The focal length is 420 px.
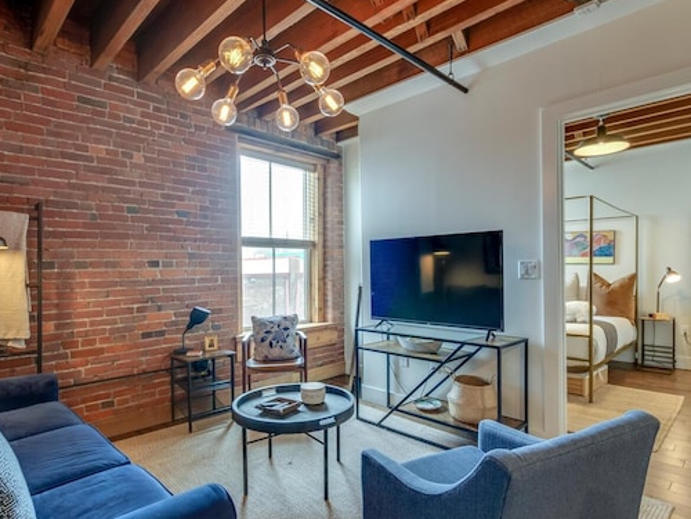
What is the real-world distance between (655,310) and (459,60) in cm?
421

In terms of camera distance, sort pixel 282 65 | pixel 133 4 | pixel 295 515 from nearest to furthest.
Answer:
pixel 295 515
pixel 133 4
pixel 282 65

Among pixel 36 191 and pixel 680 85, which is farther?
pixel 36 191

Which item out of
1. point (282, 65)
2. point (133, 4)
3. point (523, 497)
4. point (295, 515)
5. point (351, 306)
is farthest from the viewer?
point (351, 306)

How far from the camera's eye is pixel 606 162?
5567mm

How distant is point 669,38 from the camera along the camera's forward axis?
239 cm

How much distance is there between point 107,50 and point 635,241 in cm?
597

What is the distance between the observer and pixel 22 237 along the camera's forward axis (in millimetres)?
2729

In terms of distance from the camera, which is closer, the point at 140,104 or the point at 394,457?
the point at 394,457

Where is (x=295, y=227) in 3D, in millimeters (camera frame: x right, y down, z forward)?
(-548, -343, 4584)

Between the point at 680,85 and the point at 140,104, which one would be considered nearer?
the point at 680,85

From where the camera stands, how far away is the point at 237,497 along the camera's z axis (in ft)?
7.44

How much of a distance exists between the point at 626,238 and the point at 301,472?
16.7 feet

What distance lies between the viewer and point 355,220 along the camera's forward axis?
15.8 feet

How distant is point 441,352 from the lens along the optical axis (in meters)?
3.29

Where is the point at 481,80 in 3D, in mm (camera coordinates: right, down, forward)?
(1038, -1355, 3221)

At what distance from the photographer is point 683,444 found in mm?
2886

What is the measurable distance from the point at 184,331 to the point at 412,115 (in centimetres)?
269

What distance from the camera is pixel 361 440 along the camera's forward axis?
301 centimetres

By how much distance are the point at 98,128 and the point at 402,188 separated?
8.03 ft

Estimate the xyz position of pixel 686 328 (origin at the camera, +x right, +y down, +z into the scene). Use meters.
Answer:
(4.07, 0.83, 4.97)

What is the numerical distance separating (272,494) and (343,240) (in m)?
3.03

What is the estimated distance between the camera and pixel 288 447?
2871 millimetres
